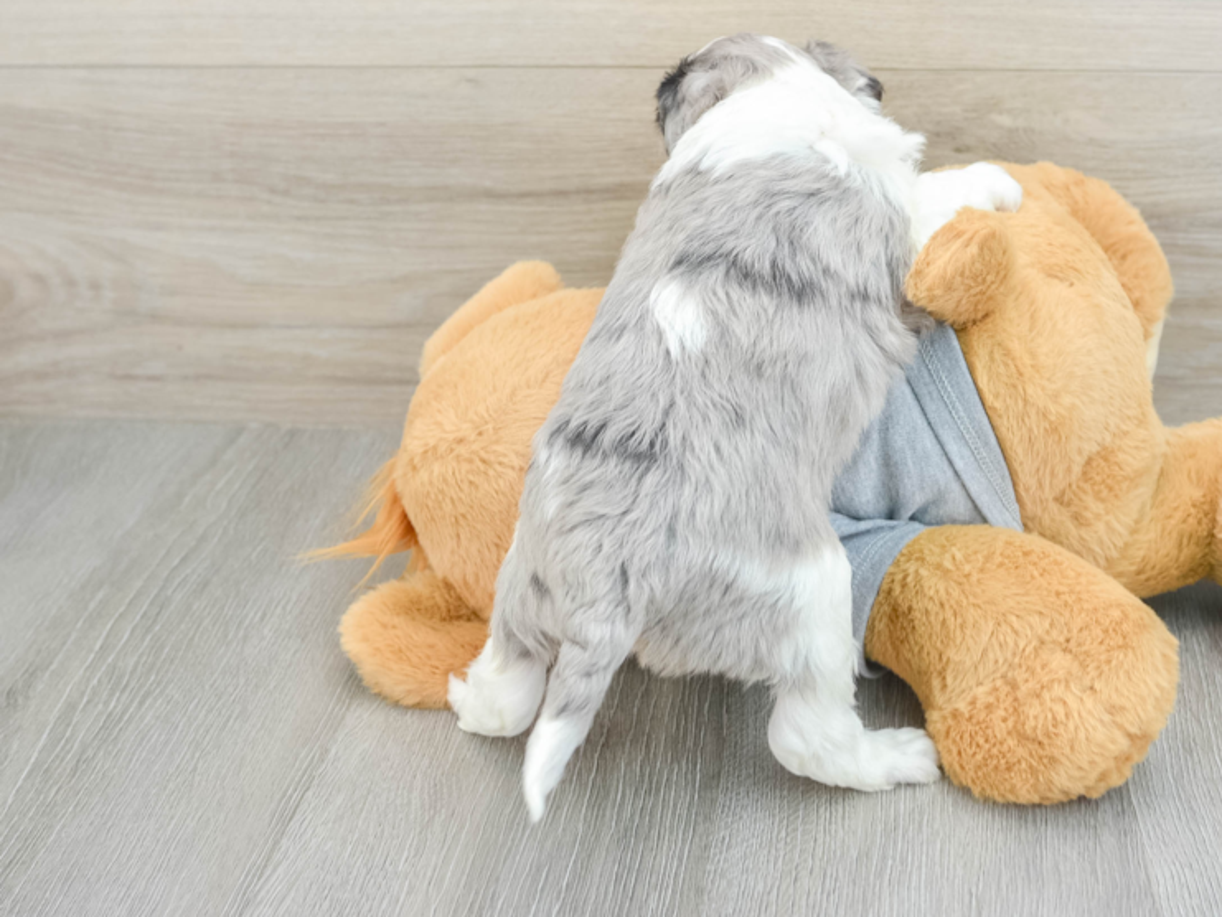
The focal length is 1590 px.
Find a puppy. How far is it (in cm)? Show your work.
Pixel: (726, 418)
Edges: (541, 813), (831, 48)
Size in the image = sqrt((831 - 541)**2 + (813 - 48)**2) = 818 px
Physical size ~ 32.3 cm
Depth = focal length * physical size / size in the image = 1590 * 32.3 / 818 = 62.8 cm
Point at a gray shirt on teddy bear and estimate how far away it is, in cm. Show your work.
Pixel: (921, 469)
Edges: (855, 634), (963, 353)
Size in the image = sqrt((963 - 855)**2 + (634 - 353)**2) = 301 px
Physical size ~ 13.3 cm
Depth = focal length * physical size / size in the image = 1590 * 13.3 / 301 = 70.3 cm
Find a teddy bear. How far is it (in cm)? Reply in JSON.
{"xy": [987, 592], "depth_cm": 67.1}
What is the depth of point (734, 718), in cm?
72.0
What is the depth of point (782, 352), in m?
0.62
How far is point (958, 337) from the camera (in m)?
0.70
